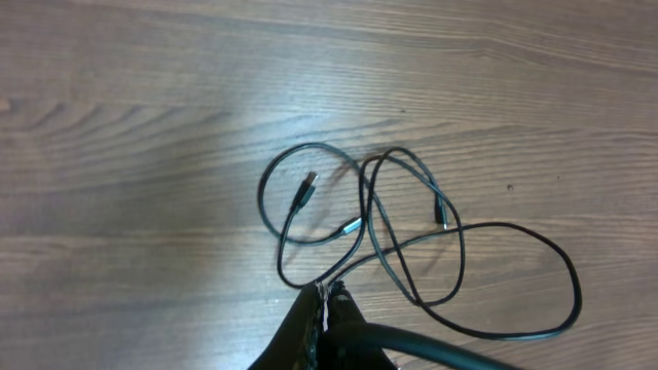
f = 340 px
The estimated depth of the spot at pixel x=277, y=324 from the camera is 0.37 m.
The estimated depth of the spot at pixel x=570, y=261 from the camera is 0.47 m.
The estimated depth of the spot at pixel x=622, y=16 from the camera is 0.45 m.
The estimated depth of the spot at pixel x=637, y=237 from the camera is 0.50 m.
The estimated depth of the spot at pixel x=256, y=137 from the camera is 0.35 m.
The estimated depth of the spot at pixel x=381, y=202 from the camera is 0.39 m.
